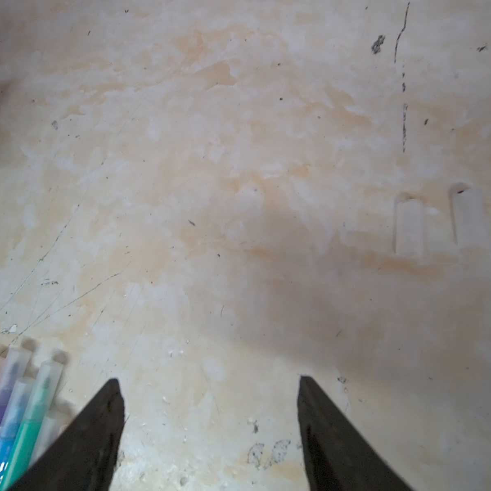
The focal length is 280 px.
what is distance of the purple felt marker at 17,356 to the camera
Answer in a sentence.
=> The purple felt marker at 17,356 appears at a camera distance of 214 mm.
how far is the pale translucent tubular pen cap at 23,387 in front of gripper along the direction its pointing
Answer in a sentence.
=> Along where the gripper points, the separation between its tips and the pale translucent tubular pen cap at 23,387 is 75 mm.
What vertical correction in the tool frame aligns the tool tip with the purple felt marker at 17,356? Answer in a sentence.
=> The TCP, moving up or down in the tool frame to center on the purple felt marker at 17,356, needs to go 83 mm down.
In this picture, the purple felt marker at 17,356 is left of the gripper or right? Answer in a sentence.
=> Relative to the gripper, the purple felt marker at 17,356 is on the left.
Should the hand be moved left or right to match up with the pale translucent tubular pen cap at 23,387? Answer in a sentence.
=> The pale translucent tubular pen cap at 23,387 is positioned to the gripper's left.
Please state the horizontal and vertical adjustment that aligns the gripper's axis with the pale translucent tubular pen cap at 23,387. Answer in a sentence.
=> In the gripper's frame, pointing the fingers straight at the pale translucent tubular pen cap at 23,387 calls for a shift of 142 mm to the left and 96 mm down.
